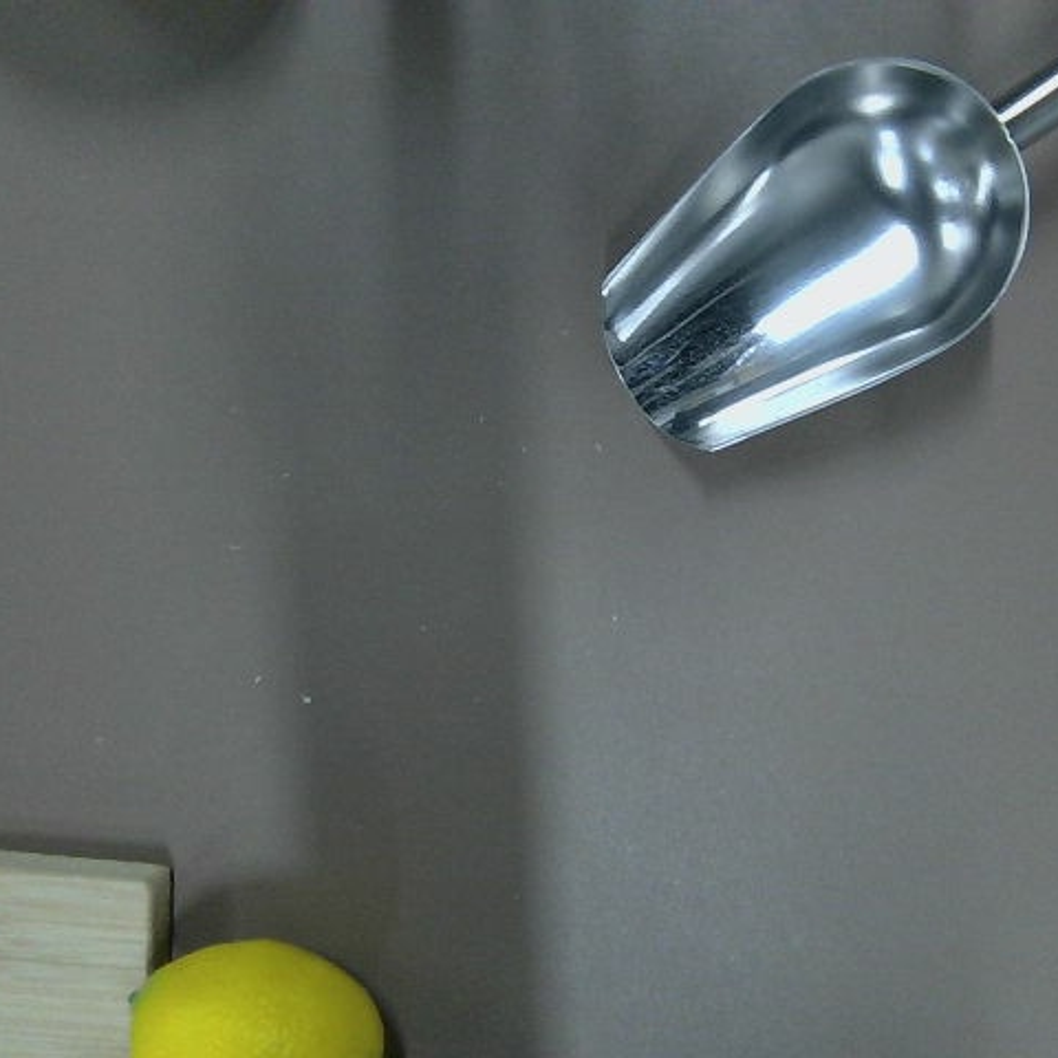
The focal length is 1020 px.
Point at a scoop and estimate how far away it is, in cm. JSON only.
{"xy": [827, 252], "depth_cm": 34.4}
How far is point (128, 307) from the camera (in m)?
0.371
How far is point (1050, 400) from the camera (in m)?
0.369
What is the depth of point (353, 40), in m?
0.364
